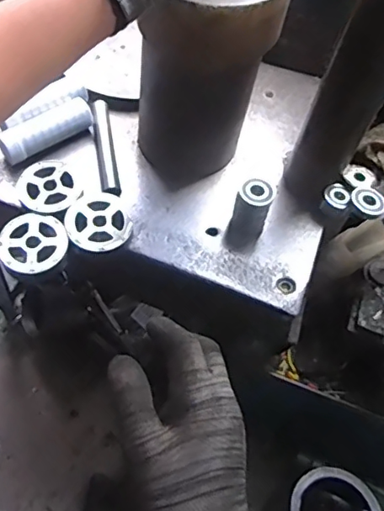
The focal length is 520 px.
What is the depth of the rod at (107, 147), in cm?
67.2
